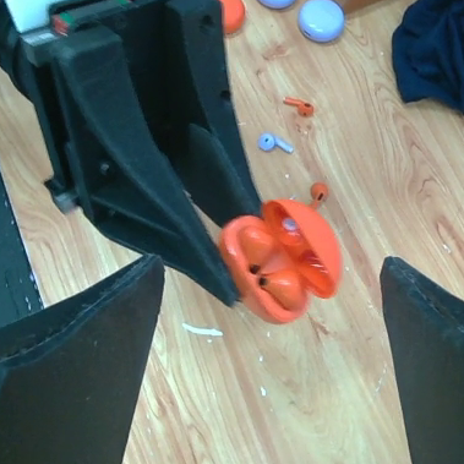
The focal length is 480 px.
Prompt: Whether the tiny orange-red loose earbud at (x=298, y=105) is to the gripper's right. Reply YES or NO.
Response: YES

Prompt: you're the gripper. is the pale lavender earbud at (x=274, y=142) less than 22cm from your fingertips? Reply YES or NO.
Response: NO

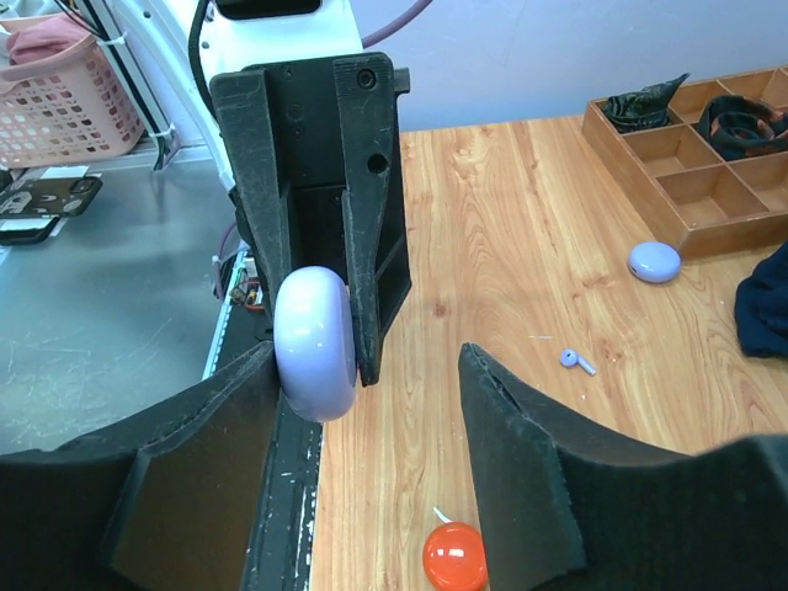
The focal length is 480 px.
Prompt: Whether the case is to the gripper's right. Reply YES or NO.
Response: NO

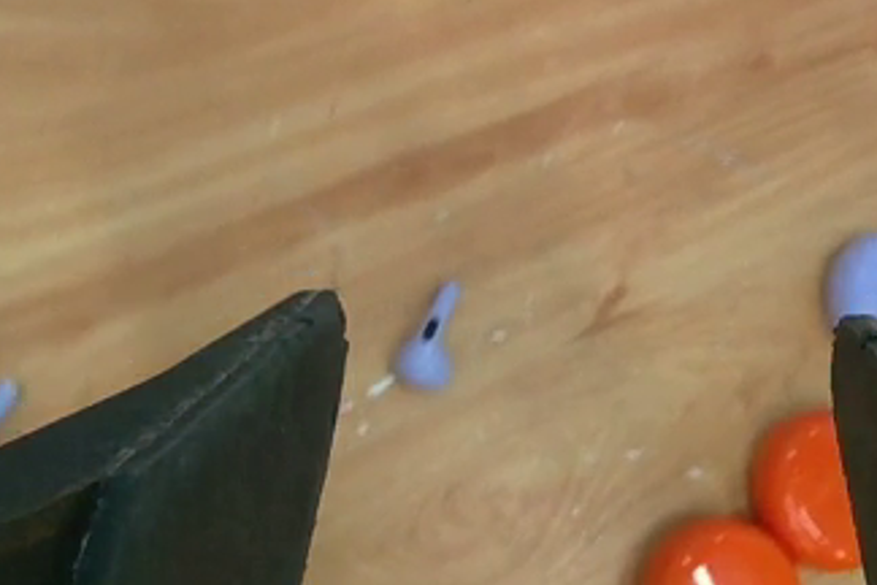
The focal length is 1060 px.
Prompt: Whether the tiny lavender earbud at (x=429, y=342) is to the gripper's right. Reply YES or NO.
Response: NO

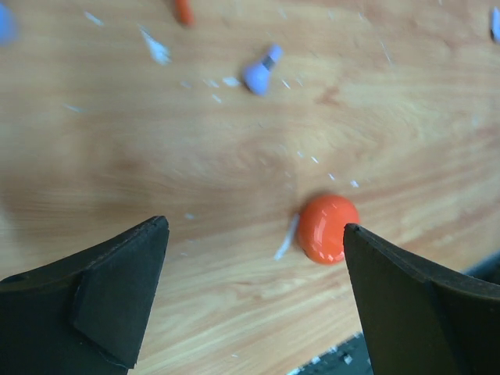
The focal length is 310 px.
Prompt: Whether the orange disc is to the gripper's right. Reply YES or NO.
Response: YES

